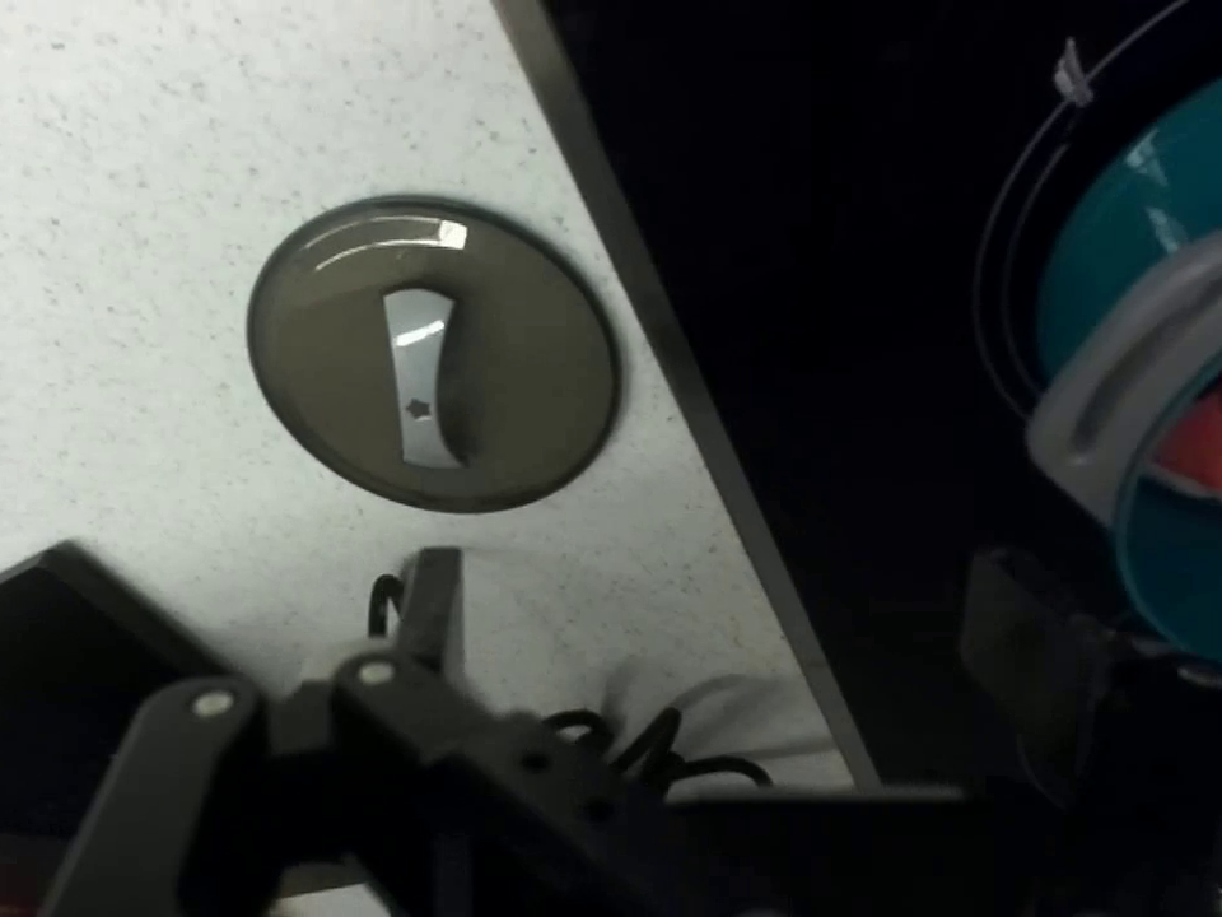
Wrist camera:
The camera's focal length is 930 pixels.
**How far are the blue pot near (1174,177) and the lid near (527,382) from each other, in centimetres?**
It's about 15.8 cm.

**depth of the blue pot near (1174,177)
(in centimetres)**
It's roughly 18.4 cm from the lens.

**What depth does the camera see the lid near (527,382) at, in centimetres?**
I'd say 27.1 cm.

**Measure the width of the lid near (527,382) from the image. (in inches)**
I'd estimate 4.4 in.

